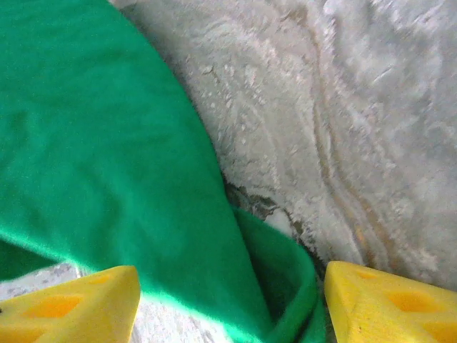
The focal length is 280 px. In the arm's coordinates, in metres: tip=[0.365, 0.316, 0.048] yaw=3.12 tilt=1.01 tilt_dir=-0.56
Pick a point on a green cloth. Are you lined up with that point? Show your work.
Green cloth: at (111, 179)
Going straight down, the gripper lands at: (279, 264)
Offset right in the picture ≈ -0.055 m
Offset up in the picture ≈ 0.033 m
Picture right, in the arm's axes = (cos(yaw), sin(yaw)) = (cos(3.12), sin(3.12)) = (-1.000, 0.022)
Picture up, in the arm's axes = (-sin(yaw), cos(yaw)) = (-0.022, -1.000)
Move = offset right × picture right + offset up × picture up = -0.055 × (-1.000, 0.022) + 0.033 × (-0.022, -1.000) = (0.054, -0.034) m
New position = tip + move = (0.365, 0.316) + (0.054, -0.034) = (0.419, 0.282) m
Distance to move = √(0.054² + (-0.034)²) = 0.064 m
Lined up (within 0.02 m)? 0.064 ≥ 0.02, so no
